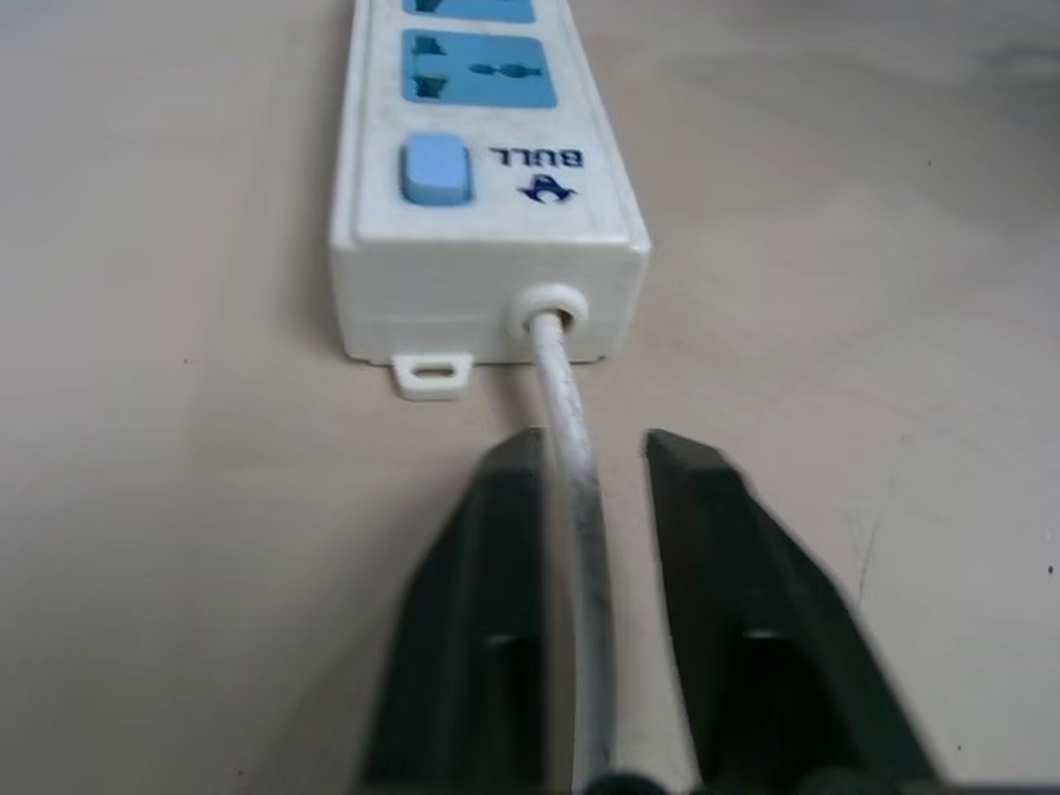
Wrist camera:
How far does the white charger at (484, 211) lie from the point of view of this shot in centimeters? 11
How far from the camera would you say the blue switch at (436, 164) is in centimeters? 11
